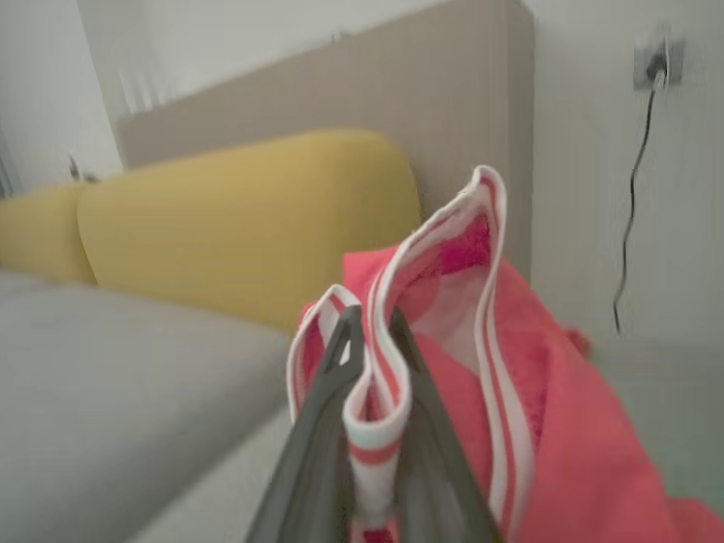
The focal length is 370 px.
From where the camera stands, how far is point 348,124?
908 mm

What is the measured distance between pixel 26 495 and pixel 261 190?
53.2 centimetres

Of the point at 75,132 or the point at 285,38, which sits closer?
the point at 285,38

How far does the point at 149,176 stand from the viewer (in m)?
0.978

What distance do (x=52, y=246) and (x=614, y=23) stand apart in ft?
6.139

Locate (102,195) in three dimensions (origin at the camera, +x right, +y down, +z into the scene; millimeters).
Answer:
(-790, -231, 1127)

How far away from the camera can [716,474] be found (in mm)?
256

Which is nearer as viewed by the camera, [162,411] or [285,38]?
[162,411]

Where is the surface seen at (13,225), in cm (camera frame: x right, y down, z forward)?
(-156.5, -21.0, 163.1)

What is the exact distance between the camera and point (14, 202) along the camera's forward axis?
1604 mm

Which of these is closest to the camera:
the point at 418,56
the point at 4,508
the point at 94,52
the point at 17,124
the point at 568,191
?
the point at 4,508

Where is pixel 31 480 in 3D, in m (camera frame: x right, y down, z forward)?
(-0.357, 0.225, 0.375)

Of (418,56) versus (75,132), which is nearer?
(418,56)

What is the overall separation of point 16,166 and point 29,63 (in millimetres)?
865

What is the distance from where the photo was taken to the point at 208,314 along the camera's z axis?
0.795m

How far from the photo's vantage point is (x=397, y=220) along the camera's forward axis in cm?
73.8

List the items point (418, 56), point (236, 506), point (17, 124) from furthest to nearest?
point (17, 124) > point (418, 56) > point (236, 506)

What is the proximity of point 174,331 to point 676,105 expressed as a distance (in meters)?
1.119

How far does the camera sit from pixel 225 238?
2.540 ft

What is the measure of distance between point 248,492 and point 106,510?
212 mm

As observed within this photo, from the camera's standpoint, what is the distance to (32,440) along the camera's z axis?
424 millimetres

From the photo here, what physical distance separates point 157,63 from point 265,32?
2.175 ft

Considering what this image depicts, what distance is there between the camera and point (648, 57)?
29.29 inches
